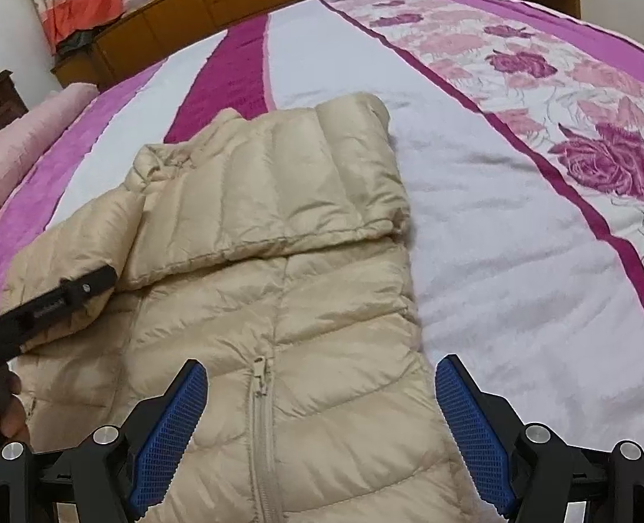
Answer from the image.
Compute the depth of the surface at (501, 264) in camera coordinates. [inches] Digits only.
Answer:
8.2
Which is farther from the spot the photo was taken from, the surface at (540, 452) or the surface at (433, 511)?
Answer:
surface at (433, 511)
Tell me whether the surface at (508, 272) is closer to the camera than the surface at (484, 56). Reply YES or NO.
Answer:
YES
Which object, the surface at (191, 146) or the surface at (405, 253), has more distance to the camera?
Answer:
surface at (191, 146)
